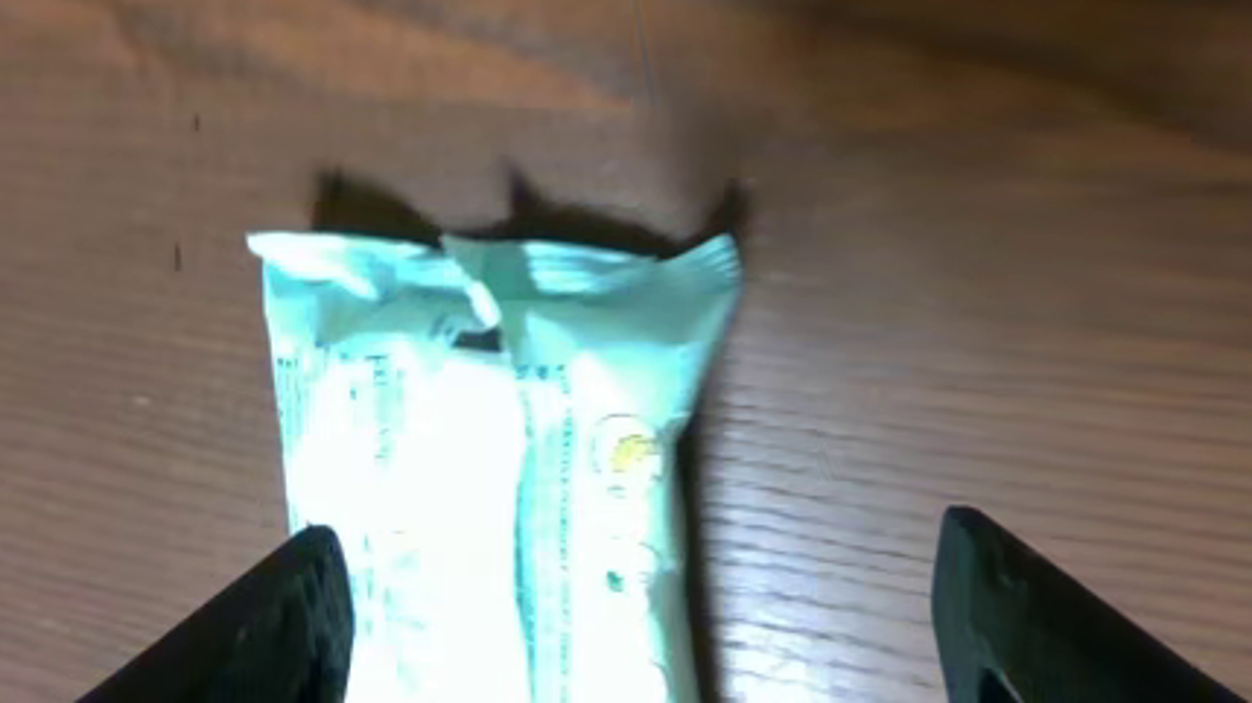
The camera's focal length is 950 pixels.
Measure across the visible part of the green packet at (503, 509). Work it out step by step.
Physical span ~ 7.0 cm
Endpoints: (291, 508), (682, 511)
Span in pixels = sqrt((682 - 291)**2 + (511 - 508)**2) = 391 px
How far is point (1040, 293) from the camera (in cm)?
15.3
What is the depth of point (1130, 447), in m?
0.15
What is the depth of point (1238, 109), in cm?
14.4
